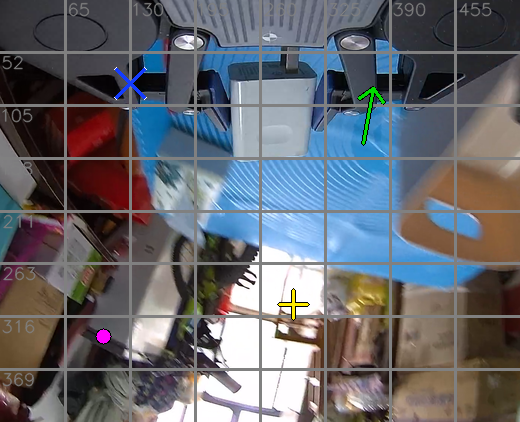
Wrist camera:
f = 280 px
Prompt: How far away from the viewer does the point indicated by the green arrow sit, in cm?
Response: 7 centimeters

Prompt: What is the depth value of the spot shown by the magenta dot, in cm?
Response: 108 centimeters

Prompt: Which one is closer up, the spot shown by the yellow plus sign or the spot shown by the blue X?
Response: the spot shown by the blue X

